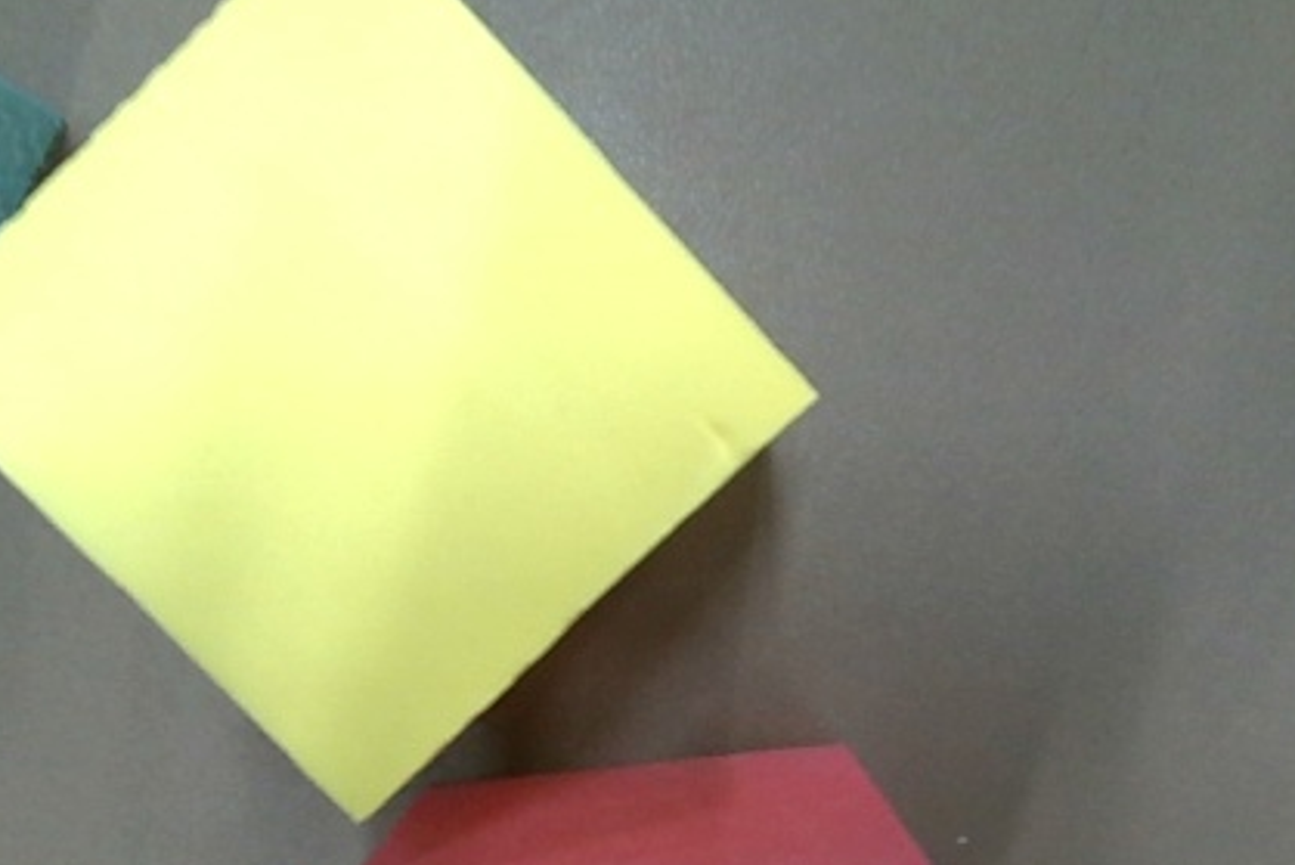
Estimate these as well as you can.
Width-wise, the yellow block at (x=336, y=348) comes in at 6 cm.
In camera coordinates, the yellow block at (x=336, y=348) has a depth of 11 cm.
